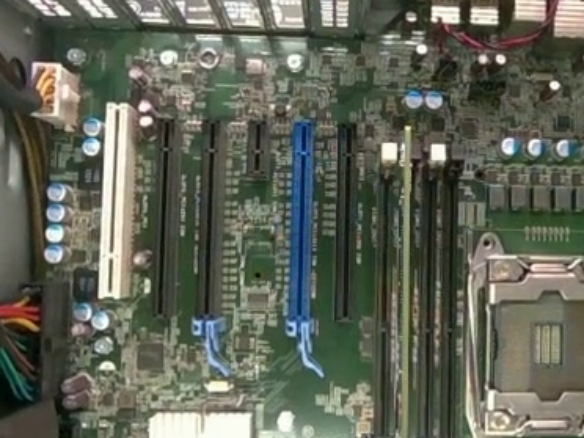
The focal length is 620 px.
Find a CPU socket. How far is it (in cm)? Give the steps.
Position in the image: (550, 371)
Opposite edges: (549, 257), (551, 436)
Size in the image = sqrt((551 - 549)^2 + (436 - 257)^2) = 179 px
Actual size ≈ 8.3 cm
Depth = focal length * actual size / size in the image = 620 * 8.3 / 179 = 28.7 cm
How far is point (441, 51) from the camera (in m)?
0.275
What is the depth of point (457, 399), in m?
0.287
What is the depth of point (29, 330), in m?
0.253
